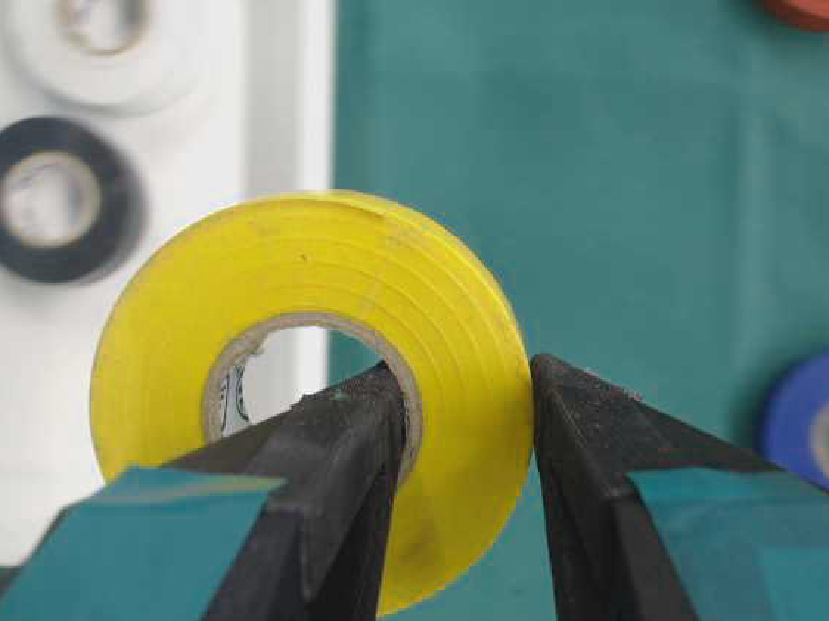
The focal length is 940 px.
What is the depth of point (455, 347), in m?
0.147
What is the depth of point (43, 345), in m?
0.391
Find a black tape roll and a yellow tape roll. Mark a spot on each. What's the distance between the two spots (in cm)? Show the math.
Black tape roll: pixel (103, 239), depth ~ 37.0 cm
Yellow tape roll: pixel (356, 264), depth ~ 14.4 cm
Gap across the image ~ 12.7 cm
Depth gap = 37.0 - 14.4 = 22.6 cm
Distance = sqrt(gap across the image**2 + depth gap**2) = sqrt(12.7**2 + 22.6**2) = 25.9 cm
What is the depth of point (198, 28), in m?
0.382
